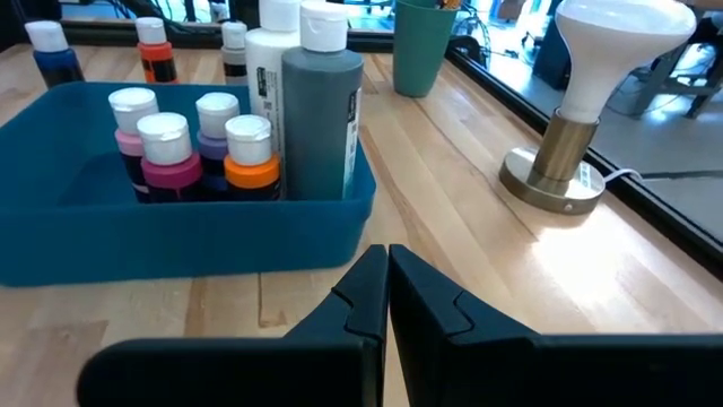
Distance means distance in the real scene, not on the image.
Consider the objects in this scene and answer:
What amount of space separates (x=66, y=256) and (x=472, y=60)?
0.681 m

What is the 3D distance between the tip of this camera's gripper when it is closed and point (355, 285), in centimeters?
3.3

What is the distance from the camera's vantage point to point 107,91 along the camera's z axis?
0.328 meters

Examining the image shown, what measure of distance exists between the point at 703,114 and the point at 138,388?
15.219 ft

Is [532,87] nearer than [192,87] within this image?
No

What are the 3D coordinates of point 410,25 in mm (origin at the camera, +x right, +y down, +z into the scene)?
(68, -233, 483)

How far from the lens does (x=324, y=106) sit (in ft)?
0.704

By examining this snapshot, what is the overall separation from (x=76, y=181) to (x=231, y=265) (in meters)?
0.190

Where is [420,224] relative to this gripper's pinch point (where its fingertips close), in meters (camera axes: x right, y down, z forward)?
(0.043, 0.001, 0.207)

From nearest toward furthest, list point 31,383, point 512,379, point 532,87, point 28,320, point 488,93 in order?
point 512,379 → point 31,383 → point 28,320 → point 488,93 → point 532,87

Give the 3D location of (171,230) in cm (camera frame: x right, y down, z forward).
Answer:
(-11.1, 1.7, 21.6)

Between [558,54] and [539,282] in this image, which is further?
[558,54]

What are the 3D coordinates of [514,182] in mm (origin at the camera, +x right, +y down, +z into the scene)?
(154, -19, 363)

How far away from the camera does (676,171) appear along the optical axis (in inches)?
95.22

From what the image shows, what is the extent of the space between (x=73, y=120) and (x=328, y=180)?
0.258 metres

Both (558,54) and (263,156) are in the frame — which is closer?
(263,156)

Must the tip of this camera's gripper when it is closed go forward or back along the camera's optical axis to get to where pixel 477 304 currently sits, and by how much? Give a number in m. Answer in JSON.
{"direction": "back", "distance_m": 0.040}

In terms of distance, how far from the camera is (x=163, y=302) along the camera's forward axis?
0.234m

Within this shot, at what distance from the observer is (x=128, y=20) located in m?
0.659

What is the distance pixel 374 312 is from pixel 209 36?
71.7cm

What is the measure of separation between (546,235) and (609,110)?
11.881 feet

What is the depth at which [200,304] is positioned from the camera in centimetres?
23.5

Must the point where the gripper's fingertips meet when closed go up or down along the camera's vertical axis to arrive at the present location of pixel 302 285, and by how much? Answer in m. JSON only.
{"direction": "down", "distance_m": 0.039}

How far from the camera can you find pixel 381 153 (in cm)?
40.9

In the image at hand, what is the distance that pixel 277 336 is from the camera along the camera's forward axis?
224 millimetres

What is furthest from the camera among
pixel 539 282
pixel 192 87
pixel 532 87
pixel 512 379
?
pixel 532 87

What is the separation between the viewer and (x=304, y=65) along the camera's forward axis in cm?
20.4
